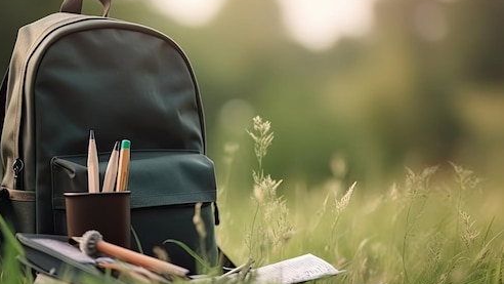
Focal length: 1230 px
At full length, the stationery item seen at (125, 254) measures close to 0.15 metres.
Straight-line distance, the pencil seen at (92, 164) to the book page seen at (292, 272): 0.32 metres.
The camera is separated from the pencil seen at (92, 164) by 1.70 metres.
